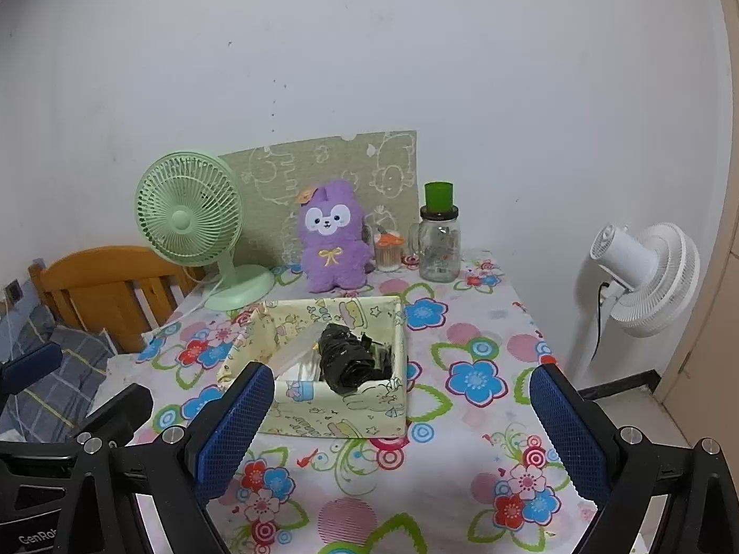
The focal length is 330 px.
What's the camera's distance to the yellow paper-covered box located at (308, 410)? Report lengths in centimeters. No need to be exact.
30 cm
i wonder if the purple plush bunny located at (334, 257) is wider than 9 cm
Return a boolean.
true
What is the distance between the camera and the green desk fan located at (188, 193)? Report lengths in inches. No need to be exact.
17 in
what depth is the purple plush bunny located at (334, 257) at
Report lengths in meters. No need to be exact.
0.60 m
